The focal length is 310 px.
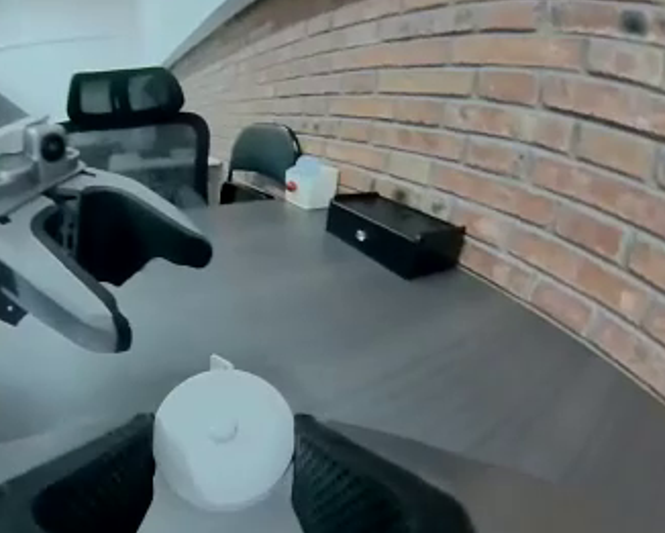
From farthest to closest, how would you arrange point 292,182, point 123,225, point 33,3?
point 33,3 > point 292,182 > point 123,225

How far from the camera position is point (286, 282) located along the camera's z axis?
18.99 inches

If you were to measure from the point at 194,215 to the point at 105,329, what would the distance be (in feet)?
2.196

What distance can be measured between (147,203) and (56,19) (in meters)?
4.187

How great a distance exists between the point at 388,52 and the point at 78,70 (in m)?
3.785

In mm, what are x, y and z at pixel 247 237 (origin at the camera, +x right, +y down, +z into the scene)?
(-172, -60, 623)

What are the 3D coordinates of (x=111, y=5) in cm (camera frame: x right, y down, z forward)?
(-222.3, -304.5, 223.2)

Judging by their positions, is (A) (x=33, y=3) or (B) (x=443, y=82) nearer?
(B) (x=443, y=82)

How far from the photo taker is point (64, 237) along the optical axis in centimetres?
14.5

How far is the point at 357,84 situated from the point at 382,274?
1.609 ft

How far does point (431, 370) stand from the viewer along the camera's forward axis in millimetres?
359

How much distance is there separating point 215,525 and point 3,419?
230 mm

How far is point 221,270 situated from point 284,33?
87.9cm

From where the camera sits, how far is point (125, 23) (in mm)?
2440

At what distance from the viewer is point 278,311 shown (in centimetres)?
41.3

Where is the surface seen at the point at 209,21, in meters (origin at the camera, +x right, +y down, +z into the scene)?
(-0.468, -1.105, 1.084)

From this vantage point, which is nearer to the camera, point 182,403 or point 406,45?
point 182,403

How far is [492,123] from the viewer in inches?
20.37

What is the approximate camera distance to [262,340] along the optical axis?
35.7 cm

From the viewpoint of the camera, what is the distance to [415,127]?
64.0cm

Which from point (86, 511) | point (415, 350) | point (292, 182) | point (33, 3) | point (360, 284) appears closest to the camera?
point (86, 511)

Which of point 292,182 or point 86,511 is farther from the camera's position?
point 292,182

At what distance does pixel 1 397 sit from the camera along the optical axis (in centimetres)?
18.1
